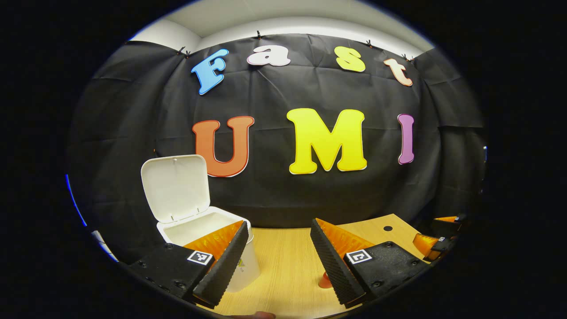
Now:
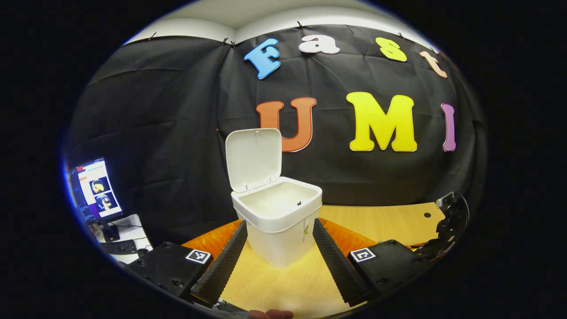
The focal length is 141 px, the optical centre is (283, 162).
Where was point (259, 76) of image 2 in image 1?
[200, 91]
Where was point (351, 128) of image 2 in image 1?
[291, 149]
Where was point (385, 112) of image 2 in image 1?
[330, 130]
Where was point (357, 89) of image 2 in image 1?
[301, 105]
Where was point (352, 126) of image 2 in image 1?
[292, 148]
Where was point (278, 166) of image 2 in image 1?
[205, 195]
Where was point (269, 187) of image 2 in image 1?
[197, 218]
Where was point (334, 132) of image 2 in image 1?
[273, 154]
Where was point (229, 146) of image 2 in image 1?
[146, 175]
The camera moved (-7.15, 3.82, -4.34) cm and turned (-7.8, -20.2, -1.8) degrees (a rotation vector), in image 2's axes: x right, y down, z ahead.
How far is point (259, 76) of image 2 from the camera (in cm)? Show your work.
Same point in image 1: (200, 91)
Lens distortion: too large to triangulate
Estimated depth ~ 65.1 cm
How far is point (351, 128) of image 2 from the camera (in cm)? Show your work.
Same point in image 1: (291, 149)
Lens distortion: too large to triangulate
Estimated depth ~ 53.2 cm
